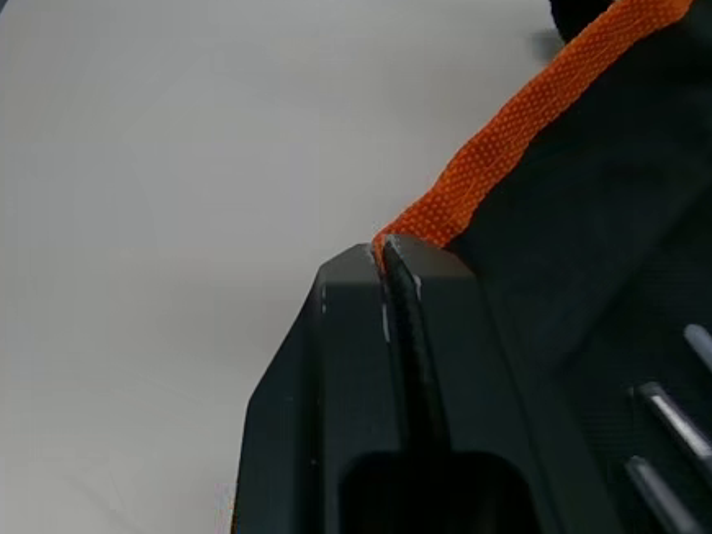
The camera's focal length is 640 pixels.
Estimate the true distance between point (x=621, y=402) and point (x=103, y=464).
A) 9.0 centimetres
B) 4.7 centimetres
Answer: A) 9.0 centimetres
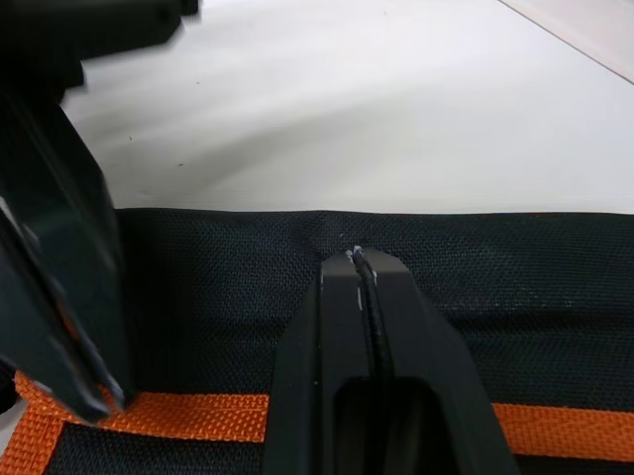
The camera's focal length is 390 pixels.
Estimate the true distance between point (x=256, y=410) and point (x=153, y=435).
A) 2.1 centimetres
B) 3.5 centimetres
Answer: A) 2.1 centimetres
